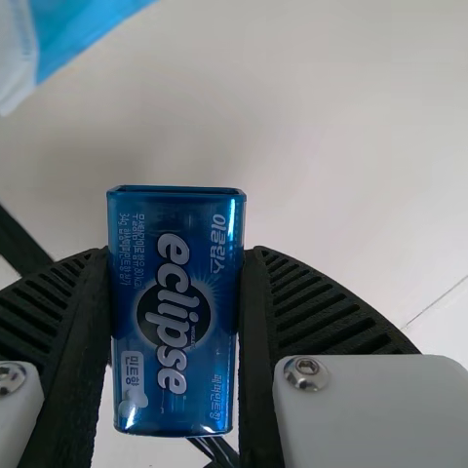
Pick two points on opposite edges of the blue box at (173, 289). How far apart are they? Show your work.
Physical size ≈ 7.2 cm
Edge pixels: (170, 436), (176, 187)
Size in the image = √((176 - 170)² + (436 - 187)²) = 249 px
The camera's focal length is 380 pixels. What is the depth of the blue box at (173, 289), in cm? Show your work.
Distance = focal length × physical size / size in the image = 380 × 7.2 / 249 = 11.0 cm
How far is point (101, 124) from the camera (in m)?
0.179
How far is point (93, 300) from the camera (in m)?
0.093
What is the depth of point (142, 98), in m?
0.177
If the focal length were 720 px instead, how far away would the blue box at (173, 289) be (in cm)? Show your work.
Distance = focal length × physical size / size in the image = 720 × 7.2 / 249 = 20.8 cm
